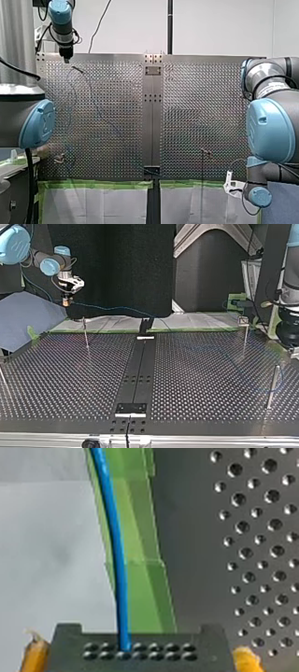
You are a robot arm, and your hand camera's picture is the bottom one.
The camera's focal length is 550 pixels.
| the point at column 256, row 578 camera depth | 37.4 cm |
| the point at column 259, row 532 distance from lens | 35.3 cm |
| the point at column 237, row 527 depth value | 35.8 cm |
| the point at column 228, row 618 depth (from camera) | 39.9 cm |
| Euclidean distance the point at column 259, row 532 to the point at column 77, row 556 | 13.1 cm |
| closer to viewer the point at column 77, row 556 vs the point at column 214, row 454 | the point at column 214, row 454 |
